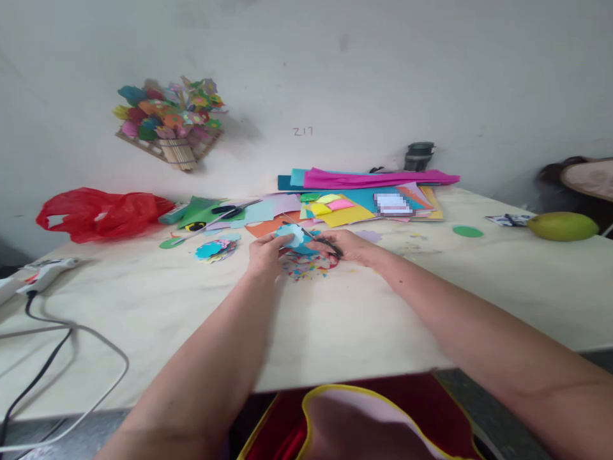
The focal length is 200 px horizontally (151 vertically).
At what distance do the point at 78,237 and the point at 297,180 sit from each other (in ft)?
2.196

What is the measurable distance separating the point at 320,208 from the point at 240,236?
0.778ft

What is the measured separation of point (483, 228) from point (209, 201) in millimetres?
813

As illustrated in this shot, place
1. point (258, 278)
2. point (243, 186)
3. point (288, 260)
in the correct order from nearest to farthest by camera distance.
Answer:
1. point (258, 278)
2. point (288, 260)
3. point (243, 186)

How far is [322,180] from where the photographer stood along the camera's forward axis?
0.709 meters

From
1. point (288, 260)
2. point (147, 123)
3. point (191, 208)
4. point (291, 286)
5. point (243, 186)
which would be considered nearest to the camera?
point (291, 286)

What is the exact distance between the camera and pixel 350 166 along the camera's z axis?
0.750 metres

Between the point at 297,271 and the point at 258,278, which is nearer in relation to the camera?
the point at 258,278

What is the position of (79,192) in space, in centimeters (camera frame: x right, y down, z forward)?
(-63.4, -13.8, 51.2)

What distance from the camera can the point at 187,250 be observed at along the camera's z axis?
445 mm

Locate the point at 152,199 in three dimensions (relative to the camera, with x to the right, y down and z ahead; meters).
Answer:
(-0.465, -0.123, 0.570)

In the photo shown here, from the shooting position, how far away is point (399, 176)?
2.375 ft

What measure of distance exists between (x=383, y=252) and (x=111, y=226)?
65.1 centimetres

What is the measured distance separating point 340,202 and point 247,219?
0.907 feet

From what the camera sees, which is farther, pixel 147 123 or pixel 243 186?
pixel 243 186

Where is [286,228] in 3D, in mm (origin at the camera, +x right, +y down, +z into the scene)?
(-38, -3, 365)

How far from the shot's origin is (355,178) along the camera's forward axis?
716 millimetres

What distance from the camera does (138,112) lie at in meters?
0.497

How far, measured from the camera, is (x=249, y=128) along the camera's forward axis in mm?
612

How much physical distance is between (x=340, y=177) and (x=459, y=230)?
1.355 ft

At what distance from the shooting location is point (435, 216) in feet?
1.644

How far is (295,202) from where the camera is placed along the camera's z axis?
62.6 cm

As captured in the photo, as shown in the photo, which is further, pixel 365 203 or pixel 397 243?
pixel 365 203
